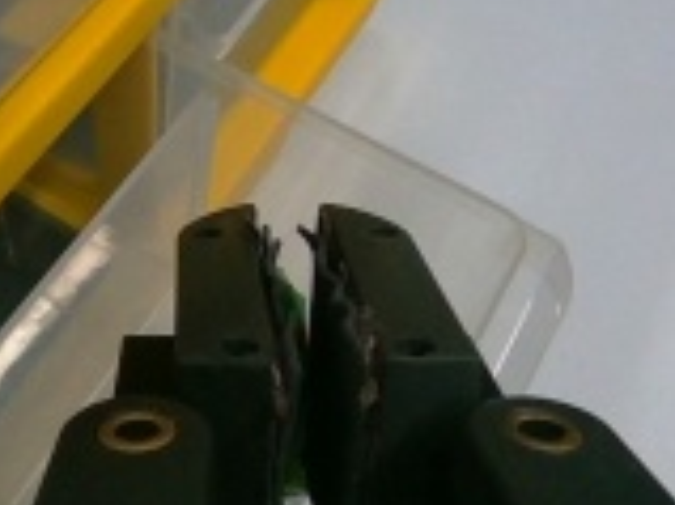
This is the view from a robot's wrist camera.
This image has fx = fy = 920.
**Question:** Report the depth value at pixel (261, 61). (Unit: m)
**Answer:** 0.281 metres

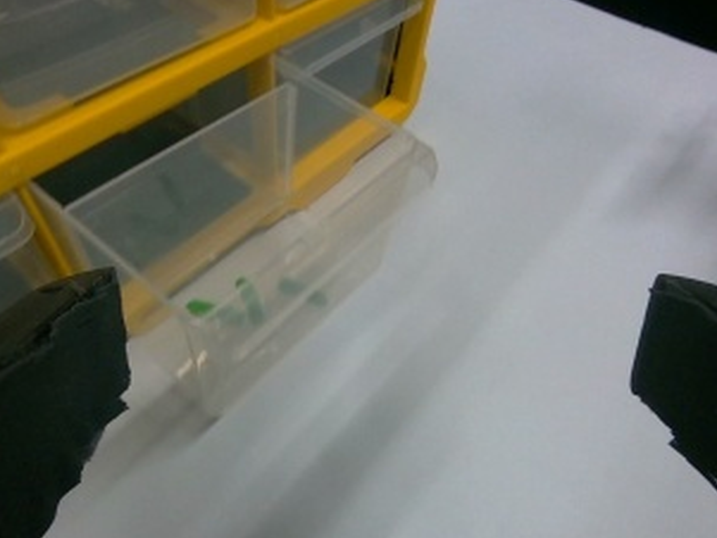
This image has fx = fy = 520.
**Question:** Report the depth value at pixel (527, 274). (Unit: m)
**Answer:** 0.306 metres

